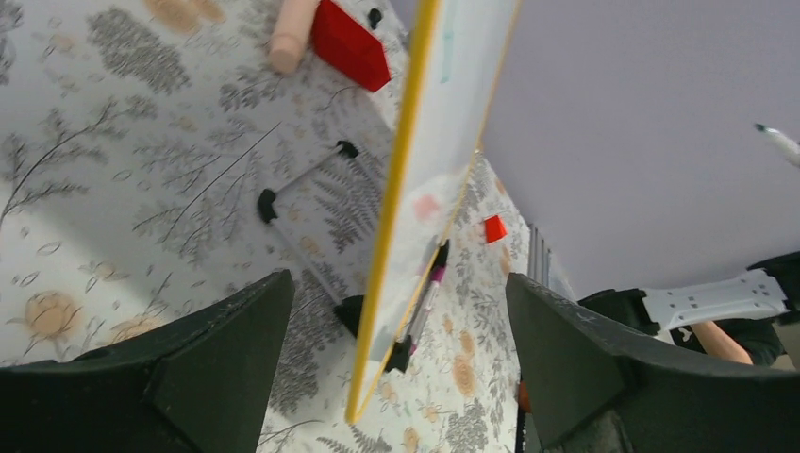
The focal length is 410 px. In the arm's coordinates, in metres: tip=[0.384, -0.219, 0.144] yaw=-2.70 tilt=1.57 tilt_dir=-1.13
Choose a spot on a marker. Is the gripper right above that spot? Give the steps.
Marker: at (778, 142)
Where the gripper would land: (206, 370)
Gap right in the image ≈ 0.185 m
Gap up in the image ≈ 0.127 m
Image right, in the arm's axes = (cos(yaw), sin(yaw)) = (cos(-2.70), sin(-2.70)) = (-0.904, -0.427)
Image up, in the arm's axes = (-sin(yaw), cos(yaw)) = (0.427, -0.904)
Move = gap right × image right + gap up × image up = 0.185 × (-0.904, -0.427) + 0.127 × (0.427, -0.904) = (-0.113, -0.194) m
Goal = tip + move = (0.384, -0.219) + (-0.113, -0.194) = (0.271, -0.413) m
Distance to move = √((-0.113)² + (-0.194)²) = 0.225 m
Lined up (within 0.02 m)? 0.225 ≥ 0.02, so no
